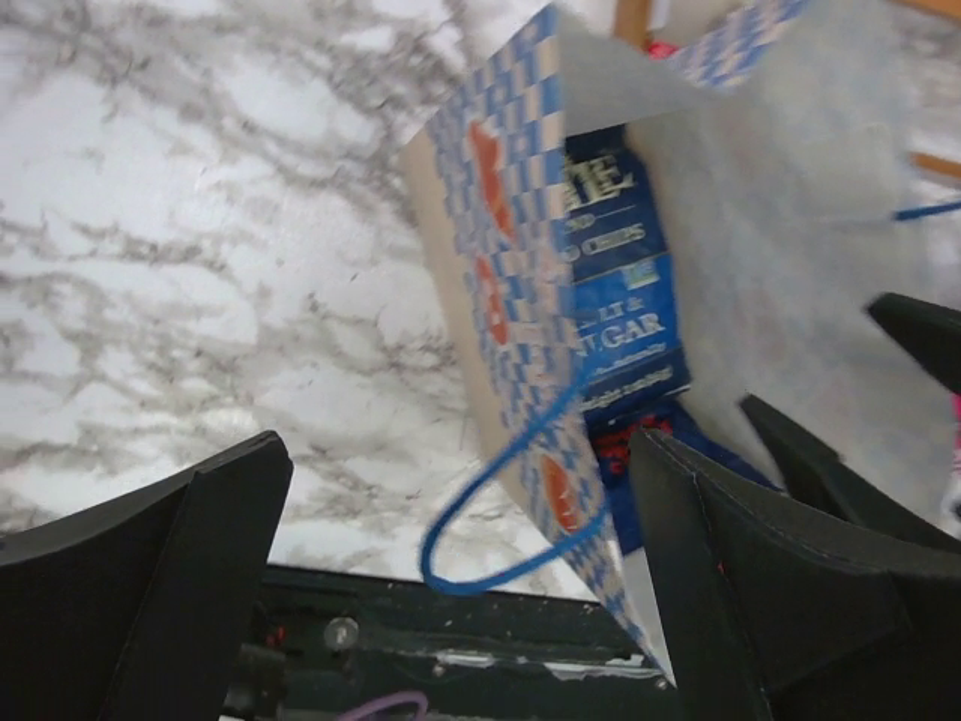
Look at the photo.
**Question:** Are the parallel jaws to the left of the dark blue packet at (619, 256)?
**Answer:** yes

**Question:** What lateral direction should the gripper take to approach the paper bag at (766, 134)?
**Answer:** right

**Question:** The dark blue packet at (619, 256) doesn't move. Which direction in the frame, up or down, does the paper bag at (766, 134) have to travel to reach it?
**Answer:** down

**Question:** Will moving the gripper forward by 0.08 meters overshoot the paper bag at (766, 134) at the fingertips?
**Answer:** no

